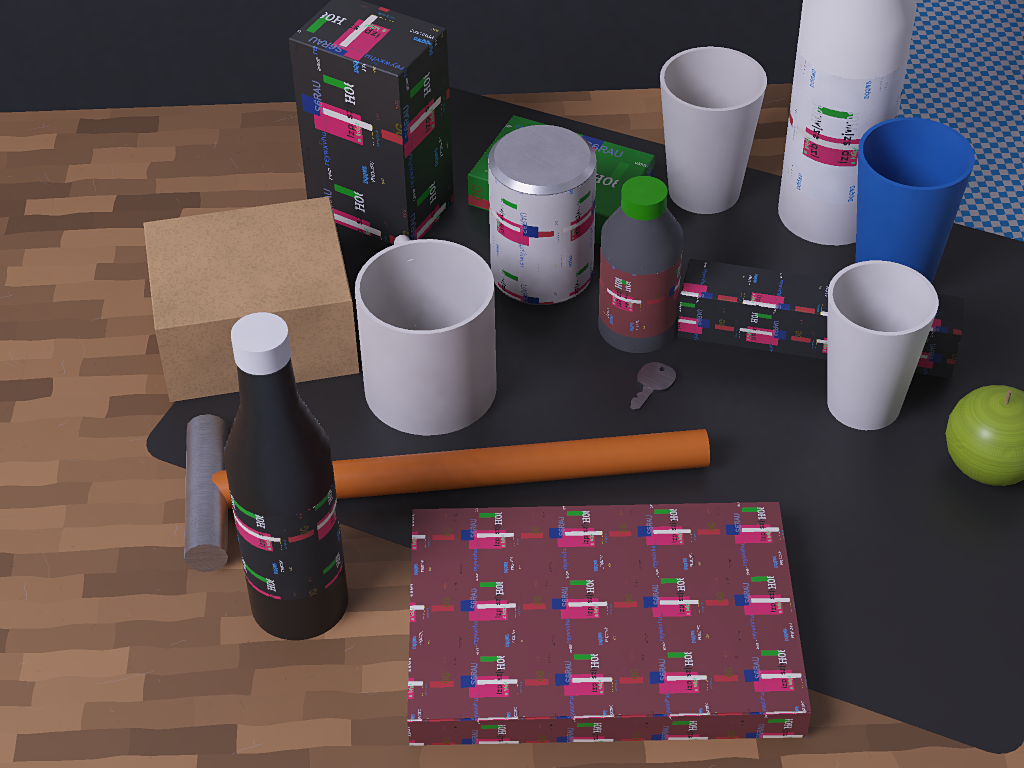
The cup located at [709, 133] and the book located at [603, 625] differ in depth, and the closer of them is the book.
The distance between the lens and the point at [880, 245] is 129.0 centimeters.
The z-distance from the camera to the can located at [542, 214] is 126.5 centimeters.
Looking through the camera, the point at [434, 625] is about 110.5 centimeters away.
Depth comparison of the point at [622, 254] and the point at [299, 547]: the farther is the point at [622, 254].
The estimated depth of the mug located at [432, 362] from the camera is 119.6 centimeters.
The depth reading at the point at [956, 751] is 107.0 centimeters.
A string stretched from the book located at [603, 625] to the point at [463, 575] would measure 9.2 centimeters.
